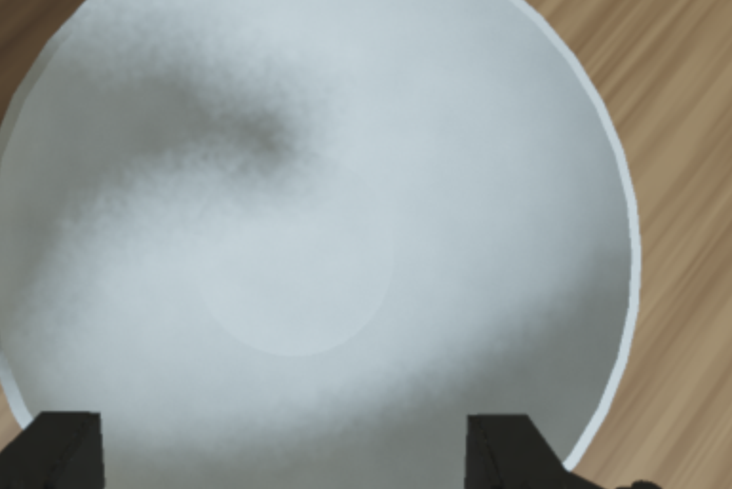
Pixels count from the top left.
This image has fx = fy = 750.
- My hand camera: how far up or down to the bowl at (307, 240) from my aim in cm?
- up by 0.5 centimetres
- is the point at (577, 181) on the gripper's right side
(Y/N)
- Y
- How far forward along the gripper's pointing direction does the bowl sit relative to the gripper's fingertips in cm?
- 13.1 centimetres
